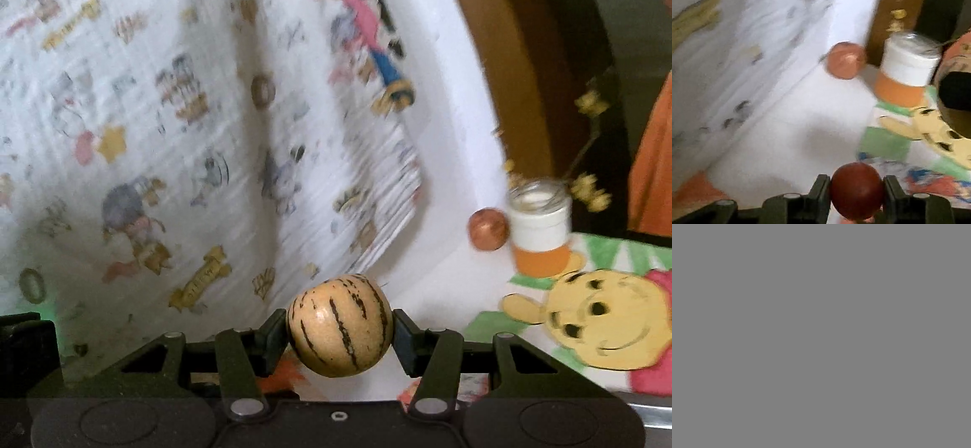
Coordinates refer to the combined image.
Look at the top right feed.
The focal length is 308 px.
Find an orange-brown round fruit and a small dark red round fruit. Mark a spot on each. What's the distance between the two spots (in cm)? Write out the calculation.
Orange-brown round fruit: at (846, 61), depth: about 49.2 cm
Small dark red round fruit: at (855, 194), depth: about 13.9 cm
Offset in the image plane: about 11.6 cm
Depth offset = 49.2 - 13.9 = 35.3 cm
Distance = sqrt(offset in the image plane^2 + depth offset^2) = sqrt(11.6^2 + 35.3^2) = 37.2 cm
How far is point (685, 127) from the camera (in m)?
0.17
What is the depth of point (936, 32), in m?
0.73
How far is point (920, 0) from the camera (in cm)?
50.6
